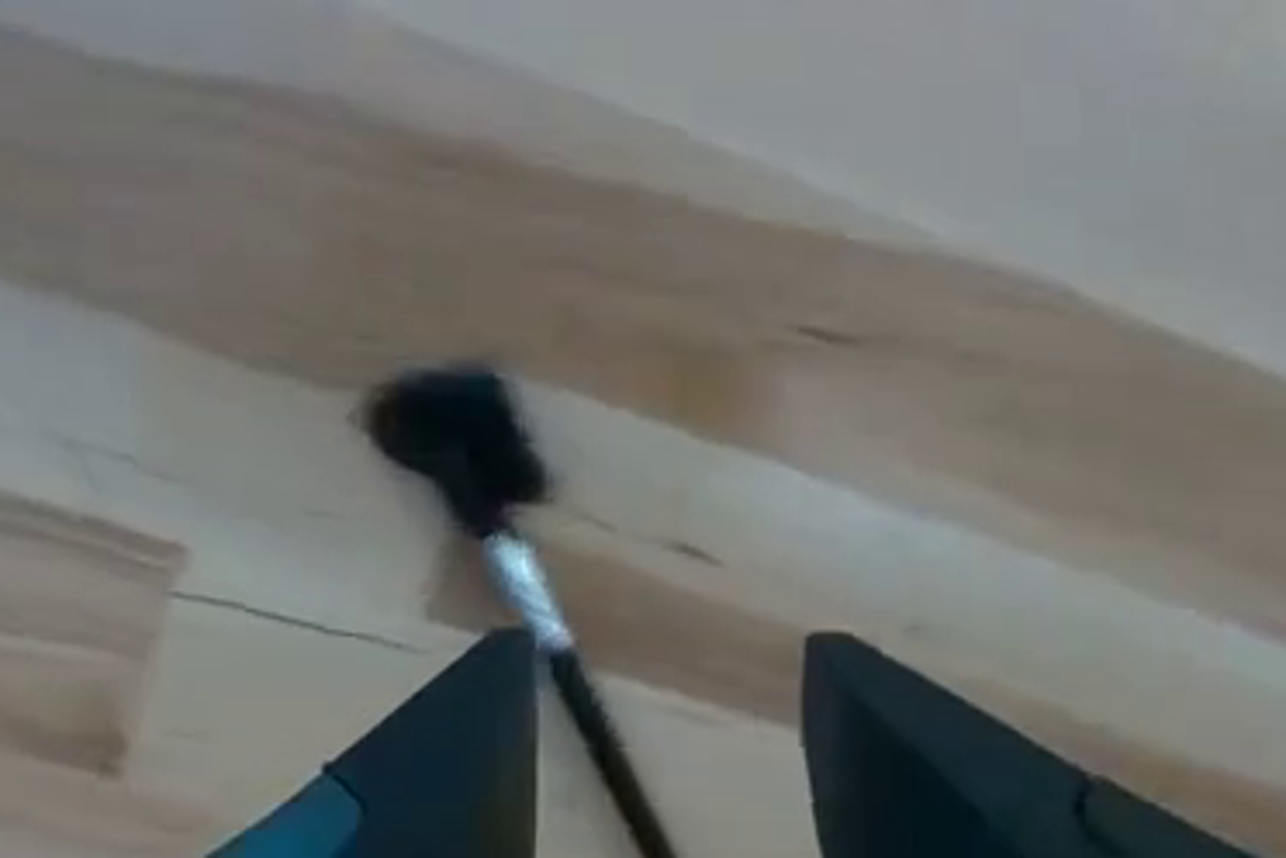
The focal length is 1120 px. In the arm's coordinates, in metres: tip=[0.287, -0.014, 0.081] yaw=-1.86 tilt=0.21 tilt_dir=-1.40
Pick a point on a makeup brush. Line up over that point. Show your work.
Makeup brush: at (444, 416)
Where the gripper would land: (557, 487)
Error right in the image ≈ -0.018 m
Error up in the image ≈ 0.012 m
Image right, in the arm's axes = (cos(yaw), sin(yaw)) = (cos(-1.86), sin(-1.86)) = (-0.285, -0.958)
Image up, in the arm's axes = (-sin(yaw), cos(yaw)) = (0.958, -0.285)
Move = error right · image right + error up · image up = -0.018 · (-0.285, -0.958) + 0.012 · (0.958, -0.285) = (0.017, 0.014) m
Target = tip + move = (0.287, -0.014) + (0.017, 0.014) = (0.304, 0.000) m
Distance to move = √(0.017² + 0.014²) = 0.022 m
Lined up before the move (within 0.02 m)? 0.022 ≥ 0.02, so no
